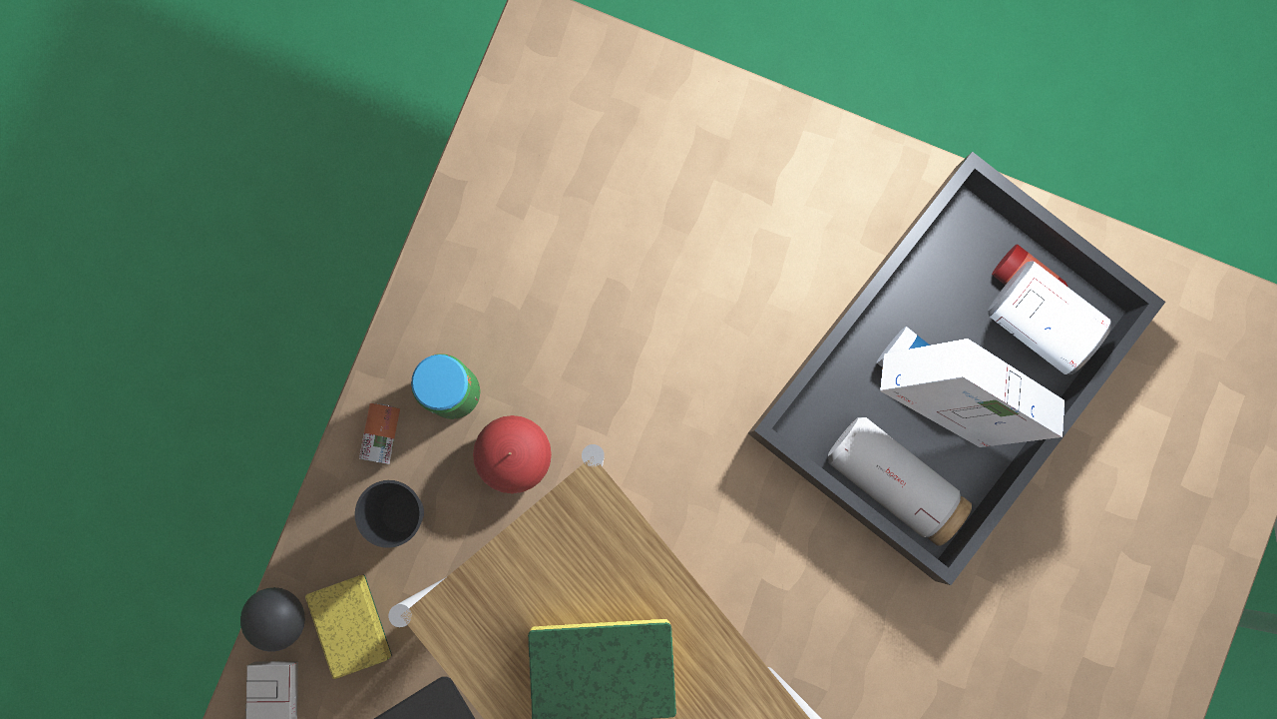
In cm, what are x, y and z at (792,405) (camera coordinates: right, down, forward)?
(16.9, 5.1, 167.5)

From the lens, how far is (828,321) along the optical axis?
5.534 feet

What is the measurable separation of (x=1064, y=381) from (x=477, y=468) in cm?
65.2

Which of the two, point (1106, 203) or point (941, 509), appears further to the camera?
point (1106, 203)

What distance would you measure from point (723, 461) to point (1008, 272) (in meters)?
0.371

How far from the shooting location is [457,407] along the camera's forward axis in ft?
5.041

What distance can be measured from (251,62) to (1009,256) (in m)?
1.456

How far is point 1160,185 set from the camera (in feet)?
8.544

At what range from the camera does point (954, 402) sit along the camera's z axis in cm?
151.3

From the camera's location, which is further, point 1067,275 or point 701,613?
point 1067,275

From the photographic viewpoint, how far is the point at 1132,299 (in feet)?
5.392

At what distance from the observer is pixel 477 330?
1676 mm

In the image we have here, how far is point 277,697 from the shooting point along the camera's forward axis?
1.599 meters

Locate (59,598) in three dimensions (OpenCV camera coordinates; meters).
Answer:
(-0.947, 0.391, 2.495)

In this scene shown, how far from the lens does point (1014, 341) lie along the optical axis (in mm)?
1687

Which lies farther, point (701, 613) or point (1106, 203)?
point (1106, 203)

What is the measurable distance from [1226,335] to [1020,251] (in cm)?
25.9
